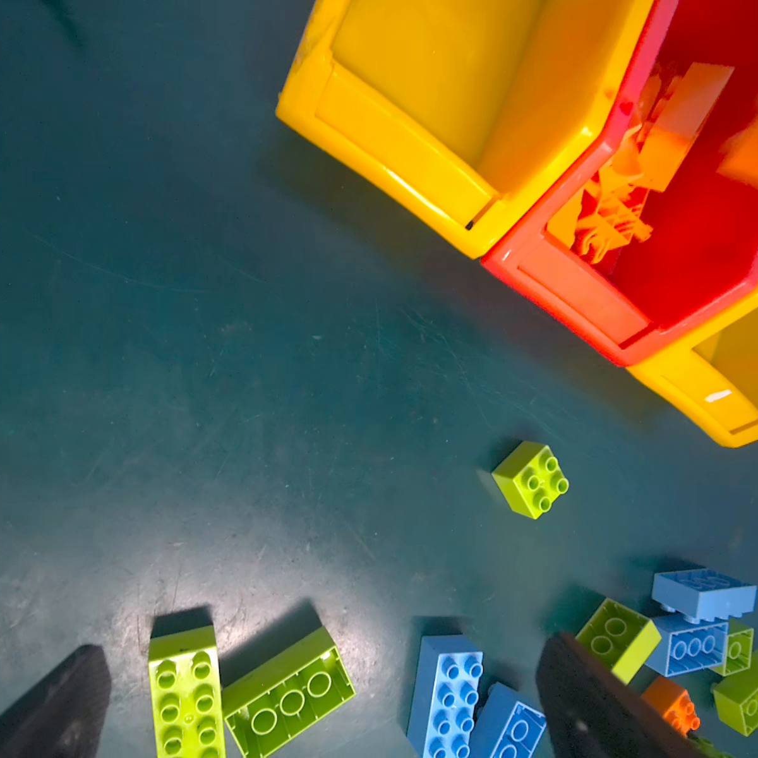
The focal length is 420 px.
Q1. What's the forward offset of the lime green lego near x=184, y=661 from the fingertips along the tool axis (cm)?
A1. Approx. 6.9 cm.

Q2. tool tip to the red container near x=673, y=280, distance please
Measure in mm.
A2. Approx. 287 mm.

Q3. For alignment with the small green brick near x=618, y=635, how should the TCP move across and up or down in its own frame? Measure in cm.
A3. 20.7 cm right, 17.2 cm down.

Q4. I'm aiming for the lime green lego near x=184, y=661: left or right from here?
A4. Left.

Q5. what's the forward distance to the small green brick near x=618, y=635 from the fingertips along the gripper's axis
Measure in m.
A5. Approx. 0.129 m.

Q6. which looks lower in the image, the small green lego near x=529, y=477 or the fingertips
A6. The fingertips.

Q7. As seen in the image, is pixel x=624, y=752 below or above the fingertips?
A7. Below.

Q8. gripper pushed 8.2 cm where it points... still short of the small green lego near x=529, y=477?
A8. Yes.

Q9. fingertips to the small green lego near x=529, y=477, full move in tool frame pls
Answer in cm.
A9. 12.8 cm right, 6.1 cm down, 14.5 cm forward.

